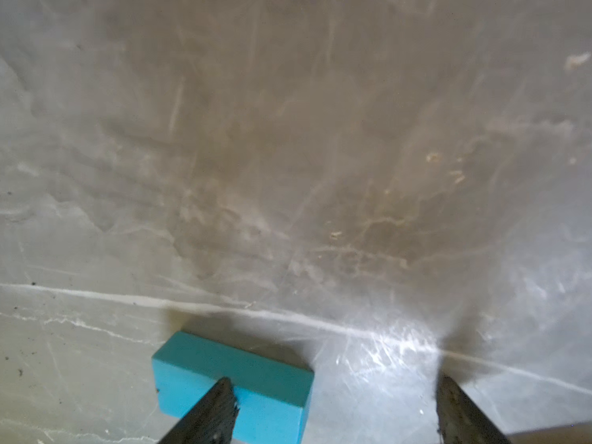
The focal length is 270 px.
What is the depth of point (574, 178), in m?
0.07
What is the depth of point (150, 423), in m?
0.15
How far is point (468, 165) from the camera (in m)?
0.07
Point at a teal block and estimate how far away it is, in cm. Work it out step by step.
Position in the image: (191, 362)
Endpoints: (153, 368), (307, 416)
Size in pixels = sqrt((307 - 153)^2 + (416 - 368)^2) = 161 px
True size: about 6.2 cm
Distance from the camera = focal length * true size / size in pixels = 270 * 6.2 / 161 = 10.4 cm
